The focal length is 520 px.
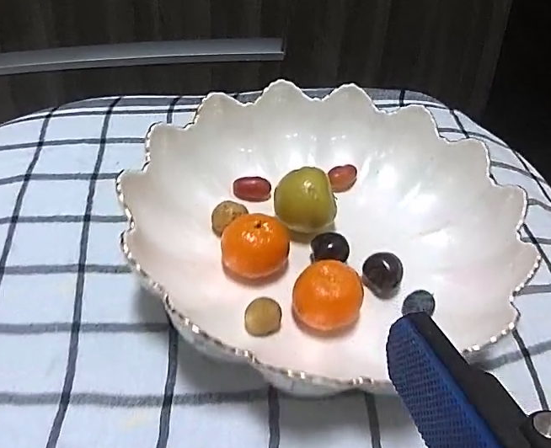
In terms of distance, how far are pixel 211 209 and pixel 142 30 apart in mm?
462

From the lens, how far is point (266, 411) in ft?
0.950

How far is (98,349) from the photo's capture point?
30.3 centimetres

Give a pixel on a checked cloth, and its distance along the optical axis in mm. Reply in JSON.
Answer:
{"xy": [95, 438], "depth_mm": 259}

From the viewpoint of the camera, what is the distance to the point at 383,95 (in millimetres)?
563

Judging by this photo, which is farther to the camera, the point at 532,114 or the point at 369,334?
the point at 532,114

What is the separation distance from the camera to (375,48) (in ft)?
2.740

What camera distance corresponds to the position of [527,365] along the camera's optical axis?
1.044 feet

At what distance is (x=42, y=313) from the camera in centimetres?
31.4

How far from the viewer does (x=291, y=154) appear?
436 millimetres

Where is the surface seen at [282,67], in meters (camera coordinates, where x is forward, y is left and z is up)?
(0.824, -0.016, 0.254)

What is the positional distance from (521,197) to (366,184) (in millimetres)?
136

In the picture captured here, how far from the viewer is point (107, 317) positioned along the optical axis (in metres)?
0.322

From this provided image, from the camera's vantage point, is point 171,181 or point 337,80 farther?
point 337,80

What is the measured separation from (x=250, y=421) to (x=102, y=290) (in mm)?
136

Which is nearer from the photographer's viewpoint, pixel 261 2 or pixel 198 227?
pixel 198 227

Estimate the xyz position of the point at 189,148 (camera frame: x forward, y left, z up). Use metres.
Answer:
(0.393, 0.066, 0.058)

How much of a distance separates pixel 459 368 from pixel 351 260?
0.284 metres
